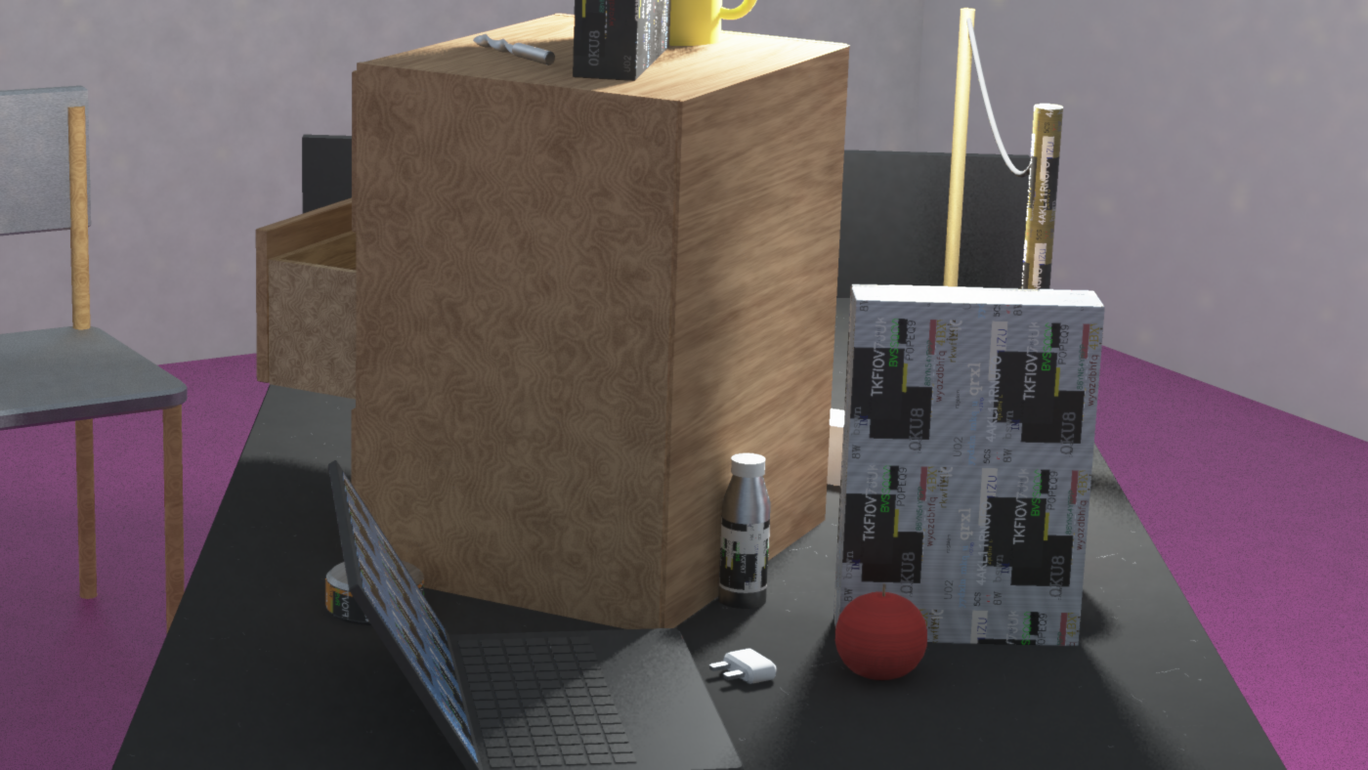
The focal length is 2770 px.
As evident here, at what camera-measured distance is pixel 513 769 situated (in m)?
2.087

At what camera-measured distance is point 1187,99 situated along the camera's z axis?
238.07 inches

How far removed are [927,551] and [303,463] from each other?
0.752 m

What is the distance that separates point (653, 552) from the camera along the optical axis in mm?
2382

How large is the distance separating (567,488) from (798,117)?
0.402 metres

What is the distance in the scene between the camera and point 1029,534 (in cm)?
238.0

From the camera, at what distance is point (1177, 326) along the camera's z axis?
6.160 m

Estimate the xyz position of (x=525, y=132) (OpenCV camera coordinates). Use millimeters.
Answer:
(-134, -213, 2340)

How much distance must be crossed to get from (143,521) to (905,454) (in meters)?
2.854

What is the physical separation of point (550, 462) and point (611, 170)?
269mm

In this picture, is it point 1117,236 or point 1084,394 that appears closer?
point 1084,394

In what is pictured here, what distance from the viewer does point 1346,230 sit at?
224.09 inches

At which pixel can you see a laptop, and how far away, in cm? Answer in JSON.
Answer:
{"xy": [534, 677], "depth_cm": 226.5}

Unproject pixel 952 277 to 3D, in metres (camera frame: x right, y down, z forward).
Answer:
(0.310, -0.125, 3.199)

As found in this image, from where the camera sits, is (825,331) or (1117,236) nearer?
(825,331)

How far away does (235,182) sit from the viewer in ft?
19.484

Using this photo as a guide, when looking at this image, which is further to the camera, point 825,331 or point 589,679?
point 825,331

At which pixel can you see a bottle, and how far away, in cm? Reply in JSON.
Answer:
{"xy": [745, 534], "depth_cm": 245.2}

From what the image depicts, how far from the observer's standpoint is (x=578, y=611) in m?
2.429
